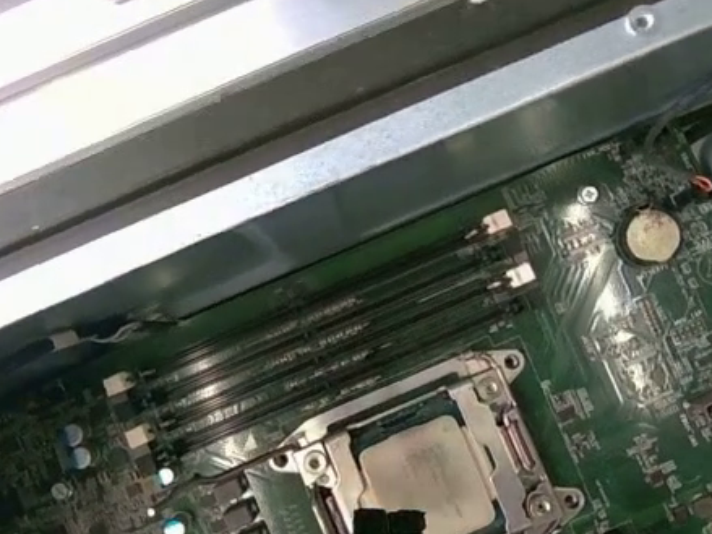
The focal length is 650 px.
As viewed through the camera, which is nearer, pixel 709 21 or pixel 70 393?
pixel 709 21

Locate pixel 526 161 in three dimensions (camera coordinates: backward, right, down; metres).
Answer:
(-0.234, 0.061, -0.038)

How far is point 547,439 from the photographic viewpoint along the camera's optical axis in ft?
0.783

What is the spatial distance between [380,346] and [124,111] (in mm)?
149

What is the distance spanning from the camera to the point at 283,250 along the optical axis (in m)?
0.207

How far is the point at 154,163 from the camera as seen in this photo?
3.81 inches

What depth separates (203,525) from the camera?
0.237 meters

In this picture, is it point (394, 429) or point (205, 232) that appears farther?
point (394, 429)

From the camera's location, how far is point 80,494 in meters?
0.239

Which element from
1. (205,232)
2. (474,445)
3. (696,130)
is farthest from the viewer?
(696,130)

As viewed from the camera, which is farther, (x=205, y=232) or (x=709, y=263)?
(x=709, y=263)

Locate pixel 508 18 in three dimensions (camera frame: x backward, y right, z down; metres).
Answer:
(-0.098, 0.023, -0.037)

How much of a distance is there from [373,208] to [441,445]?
9.3cm

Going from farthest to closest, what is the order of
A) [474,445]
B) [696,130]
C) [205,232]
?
[696,130] > [474,445] > [205,232]

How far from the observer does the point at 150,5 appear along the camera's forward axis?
280 mm

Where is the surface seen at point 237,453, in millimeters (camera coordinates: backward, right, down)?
(-239, -45, 70)

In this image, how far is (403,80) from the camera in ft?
0.322

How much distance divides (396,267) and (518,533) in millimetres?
107

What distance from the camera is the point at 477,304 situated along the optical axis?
242 mm

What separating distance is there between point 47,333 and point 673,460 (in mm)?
223

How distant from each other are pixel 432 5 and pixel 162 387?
18.3 centimetres

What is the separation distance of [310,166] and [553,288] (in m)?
0.169

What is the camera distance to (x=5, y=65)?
0.277 meters
